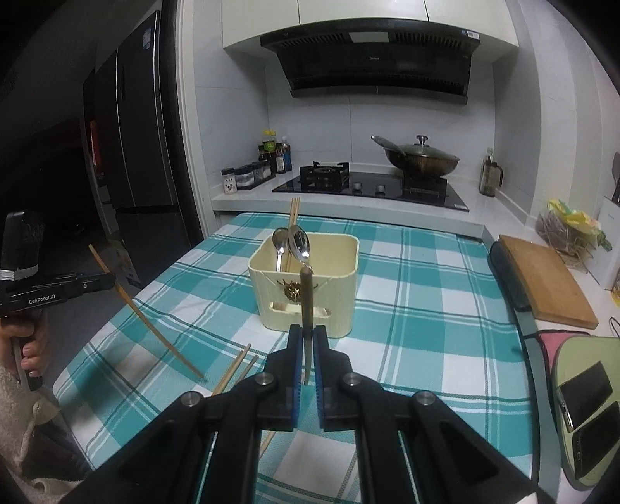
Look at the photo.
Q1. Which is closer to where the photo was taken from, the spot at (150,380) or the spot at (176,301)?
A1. The spot at (150,380) is closer to the camera.

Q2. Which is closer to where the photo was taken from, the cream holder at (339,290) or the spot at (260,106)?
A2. The cream holder at (339,290) is closer to the camera.

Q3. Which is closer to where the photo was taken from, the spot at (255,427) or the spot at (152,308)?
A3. The spot at (255,427) is closer to the camera.

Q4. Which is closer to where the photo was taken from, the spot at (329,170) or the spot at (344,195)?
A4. The spot at (344,195) is closer to the camera.

